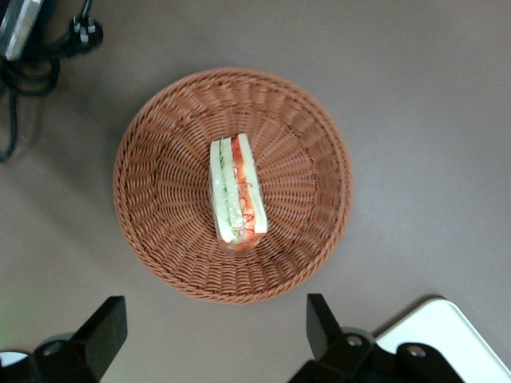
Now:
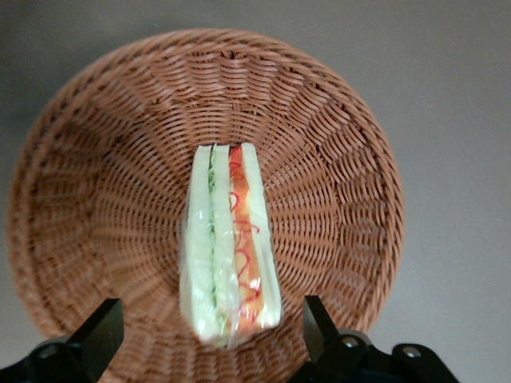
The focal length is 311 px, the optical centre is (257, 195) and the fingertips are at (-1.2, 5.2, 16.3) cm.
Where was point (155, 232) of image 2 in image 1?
[196, 200]
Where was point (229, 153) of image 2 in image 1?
[231, 142]
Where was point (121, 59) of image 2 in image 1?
[158, 101]
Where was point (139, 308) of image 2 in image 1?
[196, 248]
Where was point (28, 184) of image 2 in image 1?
[122, 182]
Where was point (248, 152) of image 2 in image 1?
[242, 139]
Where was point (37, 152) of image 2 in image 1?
[124, 163]
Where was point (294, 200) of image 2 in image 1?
[280, 164]
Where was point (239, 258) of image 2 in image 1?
[242, 202]
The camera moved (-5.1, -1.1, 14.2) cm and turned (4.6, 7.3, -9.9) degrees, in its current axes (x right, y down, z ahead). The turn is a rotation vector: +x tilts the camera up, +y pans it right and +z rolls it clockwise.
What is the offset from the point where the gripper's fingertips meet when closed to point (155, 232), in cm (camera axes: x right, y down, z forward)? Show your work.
Same point in image 1: (196, 200)
Lens distortion: small
With the camera's turn undone = (196, 200) rotated by (-4.6, -7.3, 9.9) degrees = (151, 211)
Parallax in y = 211 - 232 = -21 px
Pixels from centre = 211 - 195 = 16 px
Depth = (focal length * move down - pixels from centre * move ahead) / parallax = (311 * (-1.1) - 16 * 14.2) / (-21) = (-342.1 - 227.2) / (-21) = -569.3 / (-21) = 27.1 cm
Right of the camera = (x - centre x) * depth / focal length = (155 - 257) * 27.1 / 311 = -8.9 cm
Down from the camera = (y - centre y) * depth / focal length = (232 - 195) * 27.1 / 311 = 3.2 cm
Offset = (right, down, depth) - fingertips = (-8.9, 3.2, 27.1) - (-1.2, 5.2, 16.3) = (-7.7, -2.0, 10.8) cm
Is that point where the fingertips would close? no
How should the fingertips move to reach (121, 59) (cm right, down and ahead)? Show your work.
Same point in image 1: (158, 101)
Lens distortion: small
With the camera's turn undone = (158, 101) rotated by (-4.6, -7.3, 9.9) degrees = (132, 105)
Parallax in y = 105 - 59 = 46 px
Pixels from centre = 105 - 195 = -90 px
Depth = (focal length * move down - pixels from centre * move ahead) / parallax = (311 * (-1.1) - (-90) * 14.2) / 46 = (-342.1 - (-1278)) / 46 = 935.9 / 46 = 20.3 cm
Right of the camera = (x - centre x) * depth / focal length = (121 - 257) * 20.3 / 311 = -8.9 cm
Down from the camera = (y - centre y) * depth / focal length = (59 - 195) * 20.3 / 311 = -8.9 cm
Offset = (right, down, depth) - fingertips = (-8.9, -8.9, 20.3) - (-1.2, 5.2, 16.3) = (-7.7, -14.1, 4.0) cm
Is that point where the fingertips would close? no
